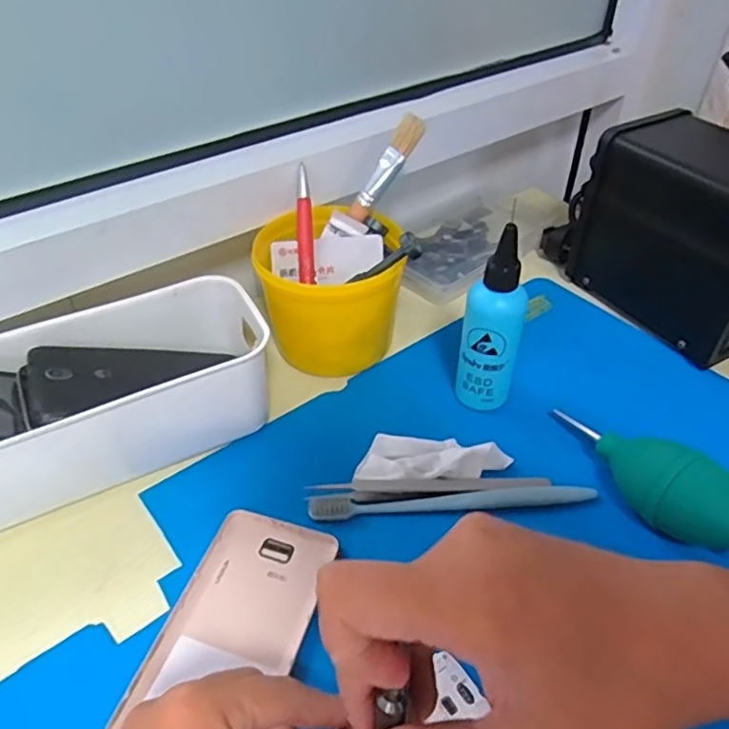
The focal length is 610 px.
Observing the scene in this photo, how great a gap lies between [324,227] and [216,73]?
698mm

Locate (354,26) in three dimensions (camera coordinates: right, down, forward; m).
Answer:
(-0.015, -0.507, 0.907)

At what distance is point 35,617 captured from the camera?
1.078ft

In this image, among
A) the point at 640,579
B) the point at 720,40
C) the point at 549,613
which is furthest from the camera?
the point at 720,40

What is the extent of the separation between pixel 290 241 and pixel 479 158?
284mm

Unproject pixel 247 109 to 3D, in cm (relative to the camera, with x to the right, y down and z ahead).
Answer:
(-20.3, -44.3, 105.4)

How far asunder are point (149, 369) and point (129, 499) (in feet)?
0.281

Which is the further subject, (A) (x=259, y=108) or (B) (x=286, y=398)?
(A) (x=259, y=108)

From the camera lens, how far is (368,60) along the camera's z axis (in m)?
0.939

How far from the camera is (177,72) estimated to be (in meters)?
1.003

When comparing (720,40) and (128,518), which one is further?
(720,40)

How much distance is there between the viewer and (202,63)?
99.7 centimetres

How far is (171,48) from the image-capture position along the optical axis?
0.976m

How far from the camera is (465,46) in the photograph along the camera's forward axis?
82.9cm

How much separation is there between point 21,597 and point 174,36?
913 millimetres

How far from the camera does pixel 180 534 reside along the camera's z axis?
0.364 metres

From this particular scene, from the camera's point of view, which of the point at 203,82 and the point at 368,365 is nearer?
the point at 368,365

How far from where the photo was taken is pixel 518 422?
0.428m

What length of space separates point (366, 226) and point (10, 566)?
1.046 feet

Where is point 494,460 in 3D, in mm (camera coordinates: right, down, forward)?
(84, 62, 394)

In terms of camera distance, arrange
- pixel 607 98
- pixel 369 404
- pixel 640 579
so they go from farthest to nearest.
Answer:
pixel 607 98 > pixel 369 404 > pixel 640 579

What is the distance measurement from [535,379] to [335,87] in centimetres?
73.2

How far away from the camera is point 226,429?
1.317ft
